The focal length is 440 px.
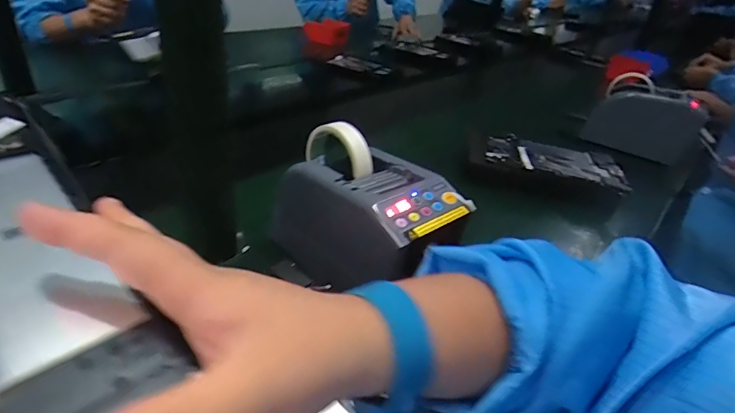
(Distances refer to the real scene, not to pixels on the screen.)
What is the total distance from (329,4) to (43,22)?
1.28 metres

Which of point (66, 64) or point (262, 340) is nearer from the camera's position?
point (262, 340)

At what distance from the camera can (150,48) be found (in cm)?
126.8

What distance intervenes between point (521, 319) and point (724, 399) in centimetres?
9.6

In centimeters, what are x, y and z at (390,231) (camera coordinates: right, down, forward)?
(2.0, 2.1, 37.7)

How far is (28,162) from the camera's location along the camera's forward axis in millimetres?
224

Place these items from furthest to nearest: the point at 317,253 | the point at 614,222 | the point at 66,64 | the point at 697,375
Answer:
the point at 66,64 → the point at 614,222 → the point at 317,253 → the point at 697,375

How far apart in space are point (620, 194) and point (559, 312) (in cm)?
64.3

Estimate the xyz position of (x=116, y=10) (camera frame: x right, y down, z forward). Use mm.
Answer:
(-670, -524, 1164)

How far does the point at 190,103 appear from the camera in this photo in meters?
1.33

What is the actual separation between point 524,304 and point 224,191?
53.44 inches

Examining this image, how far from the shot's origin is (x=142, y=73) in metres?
1.29

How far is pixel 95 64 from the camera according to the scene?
1.26 metres

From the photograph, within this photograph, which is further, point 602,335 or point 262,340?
point 602,335

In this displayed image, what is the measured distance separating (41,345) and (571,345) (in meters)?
0.22

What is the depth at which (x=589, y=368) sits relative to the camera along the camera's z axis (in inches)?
8.37

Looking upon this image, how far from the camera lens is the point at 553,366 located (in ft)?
0.69

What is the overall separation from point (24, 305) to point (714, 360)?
0.983 feet

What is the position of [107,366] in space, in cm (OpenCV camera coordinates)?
(-9.1, 5.6, 15.2)

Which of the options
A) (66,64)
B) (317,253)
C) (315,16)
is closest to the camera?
(317,253)

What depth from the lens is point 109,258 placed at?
158mm

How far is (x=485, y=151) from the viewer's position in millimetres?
782

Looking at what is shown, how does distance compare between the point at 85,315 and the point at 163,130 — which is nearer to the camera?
the point at 85,315
